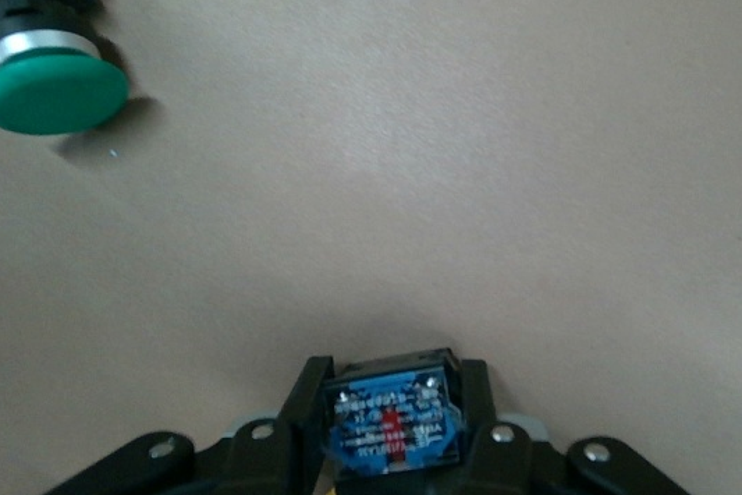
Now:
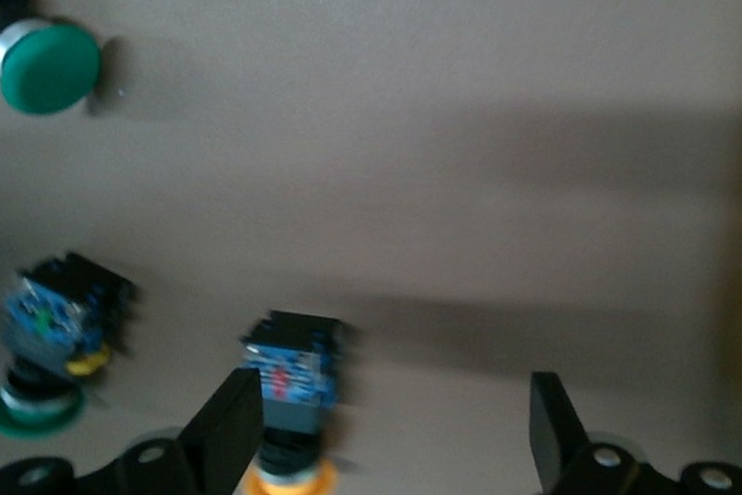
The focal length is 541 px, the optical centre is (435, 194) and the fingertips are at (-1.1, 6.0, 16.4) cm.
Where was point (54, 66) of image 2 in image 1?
[63, 94]
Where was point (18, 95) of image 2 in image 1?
out of view
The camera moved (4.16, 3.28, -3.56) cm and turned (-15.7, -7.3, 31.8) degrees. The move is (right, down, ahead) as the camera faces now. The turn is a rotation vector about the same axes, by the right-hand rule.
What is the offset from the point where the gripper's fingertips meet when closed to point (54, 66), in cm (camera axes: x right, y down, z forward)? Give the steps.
Same point in image 1: (63, 94)
Lens distortion: small
Without the rotation = (63, 94) rotated by (15.7, 7.3, -31.8) degrees = (108, 145)
Shift in y = 145 - 66 = 79 px
Pixels from centre = 145 - 194 = -49 px
Depth = (focal length * move down - pixels from centre * move ahead) / shift = (541 * 3.28 - (-49) * (-3.56)) / 79 = (1774.48 - 174.44) / 79 = 1600.04 / 79 = 20.3 cm
Right of the camera ≈ -14.5 cm
Down from the camera ≈ -4.9 cm
From the fingertips = (right, down, depth) - fingertips = (-14.5, -4.9, 20.3) - (-1.1, 6.0, 16.4) = (-13.4, -10.9, 3.9) cm
Is that point where the fingertips would close? no
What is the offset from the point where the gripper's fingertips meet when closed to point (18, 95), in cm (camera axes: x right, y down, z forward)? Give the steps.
Same point in image 1: out of view, so can't triangulate
Estimated depth ≈ 19.0 cm
Right of the camera ≈ -14.8 cm
Down from the camera ≈ -3.5 cm
From the fingertips = (right, down, depth) - fingertips = (-14.8, -3.5, 19.0) - (-1.1, 6.0, 16.4) = (-13.7, -9.5, 2.6) cm
Is that point where the fingertips would close? no
